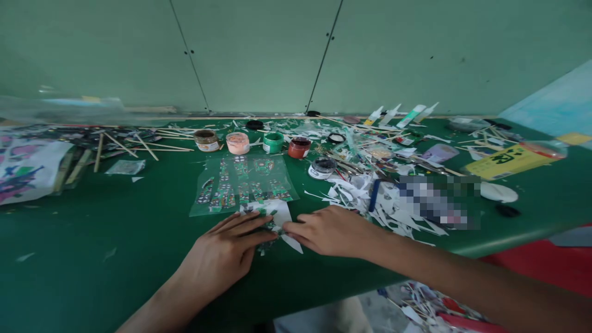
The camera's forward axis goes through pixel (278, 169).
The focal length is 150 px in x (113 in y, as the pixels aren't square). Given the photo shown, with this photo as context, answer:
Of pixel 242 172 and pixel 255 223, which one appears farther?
pixel 242 172

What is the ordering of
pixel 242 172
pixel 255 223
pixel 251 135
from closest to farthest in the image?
pixel 255 223 → pixel 242 172 → pixel 251 135

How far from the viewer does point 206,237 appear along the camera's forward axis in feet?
0.663

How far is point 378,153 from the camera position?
440 mm

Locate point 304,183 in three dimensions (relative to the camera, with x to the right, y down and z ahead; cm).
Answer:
(5.7, 4.2, 33.4)

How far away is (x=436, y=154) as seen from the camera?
41.4cm

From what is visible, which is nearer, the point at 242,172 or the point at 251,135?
the point at 242,172

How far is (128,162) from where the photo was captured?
0.336 meters

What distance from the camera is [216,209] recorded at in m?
0.263

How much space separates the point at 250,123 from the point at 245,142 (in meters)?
0.179

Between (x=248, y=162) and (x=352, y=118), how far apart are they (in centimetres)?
51.4

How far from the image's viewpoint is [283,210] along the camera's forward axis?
28.0 cm

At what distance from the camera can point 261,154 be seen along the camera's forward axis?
390 mm

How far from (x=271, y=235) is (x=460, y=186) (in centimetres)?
49.7

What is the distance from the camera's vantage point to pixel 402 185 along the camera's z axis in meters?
0.357

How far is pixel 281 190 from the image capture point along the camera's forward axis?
31.2cm

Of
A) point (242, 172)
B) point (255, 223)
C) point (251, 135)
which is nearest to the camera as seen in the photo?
point (255, 223)

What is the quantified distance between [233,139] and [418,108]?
654 mm

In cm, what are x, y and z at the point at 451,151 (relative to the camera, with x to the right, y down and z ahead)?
(46.5, -6.4, 40.3)

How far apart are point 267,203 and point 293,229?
0.258 feet

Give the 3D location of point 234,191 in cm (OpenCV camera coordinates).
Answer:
(-9.0, 5.8, 30.4)

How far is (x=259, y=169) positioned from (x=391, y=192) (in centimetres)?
30.7
